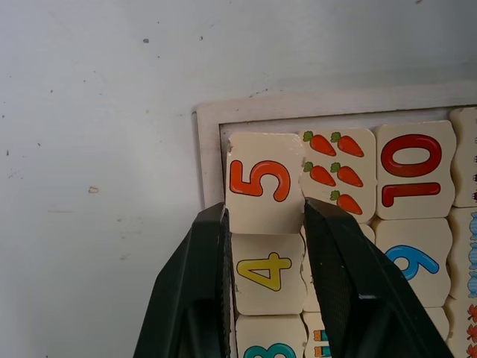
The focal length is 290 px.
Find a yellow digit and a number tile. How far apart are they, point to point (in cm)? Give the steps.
Yellow digit: at (273, 264), depth ≈ 11.4 cm
Number tile: at (264, 197), depth ≈ 9.9 cm
Gap across the image ≈ 2.8 cm
Depth gap = 11.4 − 9.9 = 1.5 cm
Distance = √(gap across the image² + depth gap²) = √(2.8² + 1.5²) = 3.2 cm
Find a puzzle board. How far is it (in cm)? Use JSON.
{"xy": [365, 149], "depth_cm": 10.7}
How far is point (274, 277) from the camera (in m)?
0.115
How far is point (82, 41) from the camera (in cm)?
11.1
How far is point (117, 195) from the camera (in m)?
0.118
